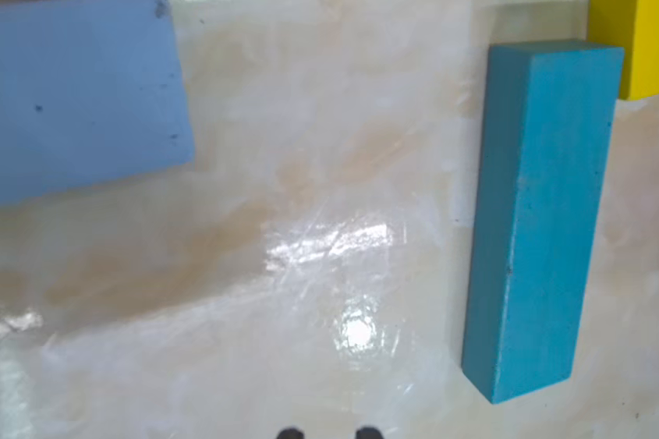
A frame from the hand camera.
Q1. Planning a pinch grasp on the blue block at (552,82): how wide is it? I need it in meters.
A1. 0.031 m.

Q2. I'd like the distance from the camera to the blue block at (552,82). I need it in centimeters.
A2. 12.1 cm.

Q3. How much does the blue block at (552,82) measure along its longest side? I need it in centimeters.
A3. 9.0 cm.

